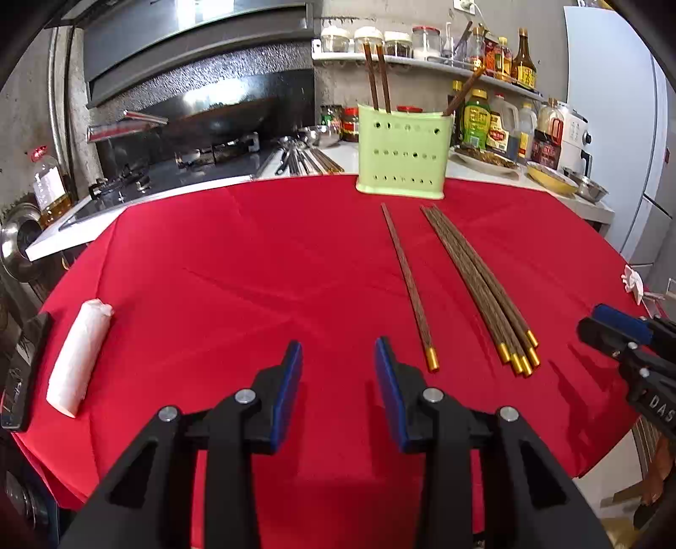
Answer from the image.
Is point (504, 339) less than 400 mm away from where the picture was taken? (Y/N)

Y

which one closer to camera, point (310, 234) or point (488, 124)?

point (310, 234)

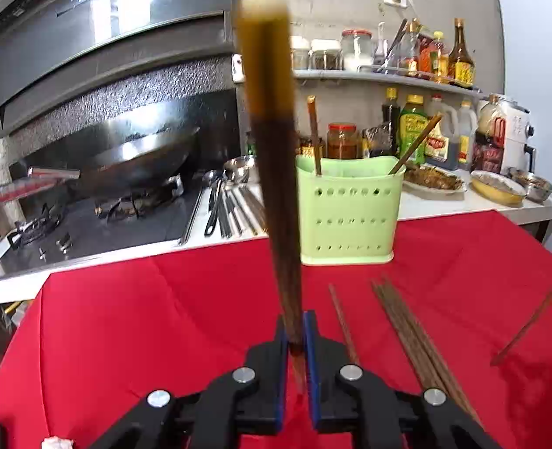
Is point (308, 198) less than 700 mm away from where the picture was taken? (Y/N)

Y

which one closer to camera, point (493, 368) or point (82, 190)?

point (493, 368)

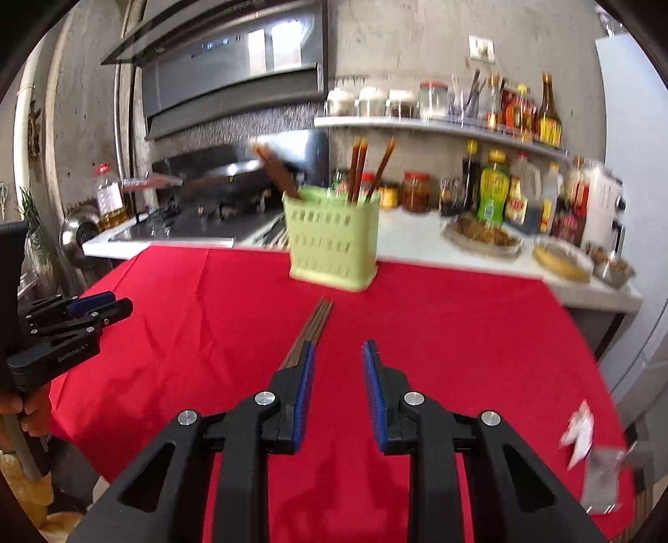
Is point (491, 221) less than 1000 mm away from where the picture was taken? (Y/N)

Y

which one closer to camera, point (546, 247) or point (142, 205)?

point (546, 247)

